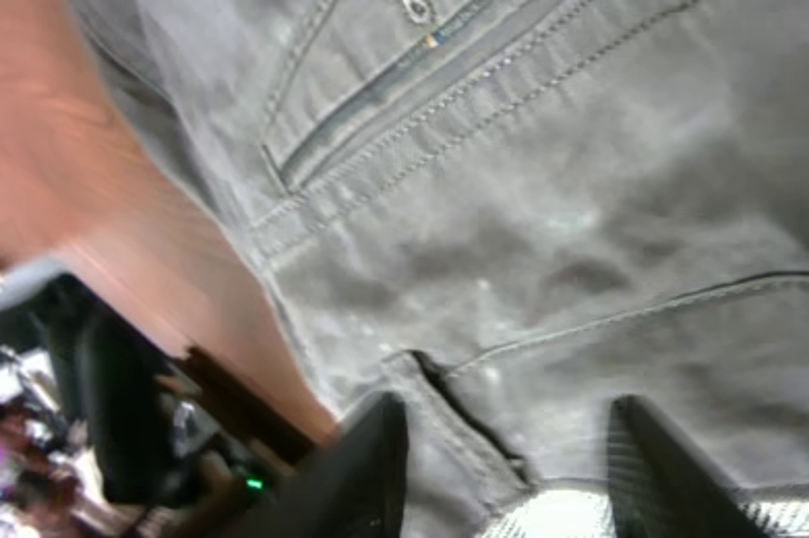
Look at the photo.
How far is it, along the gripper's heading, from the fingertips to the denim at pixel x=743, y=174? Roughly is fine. Approximately 4 cm.
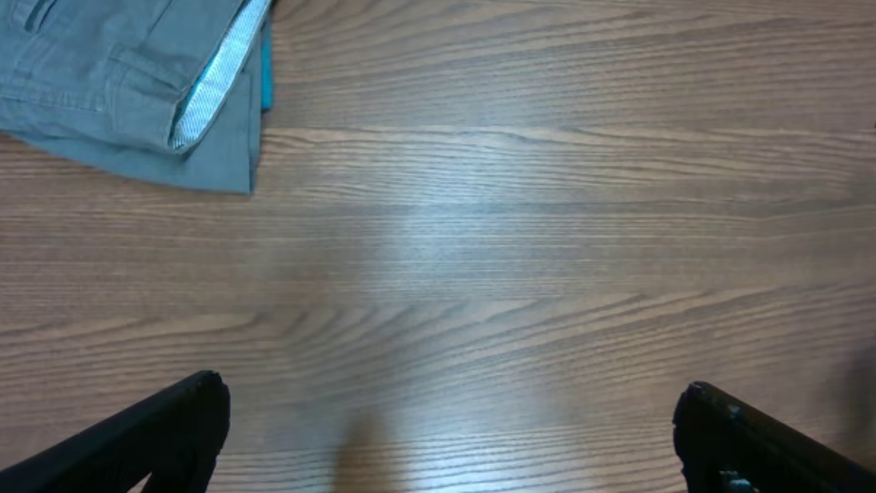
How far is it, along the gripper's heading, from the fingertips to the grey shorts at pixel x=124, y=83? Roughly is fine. Approximately 26 cm.
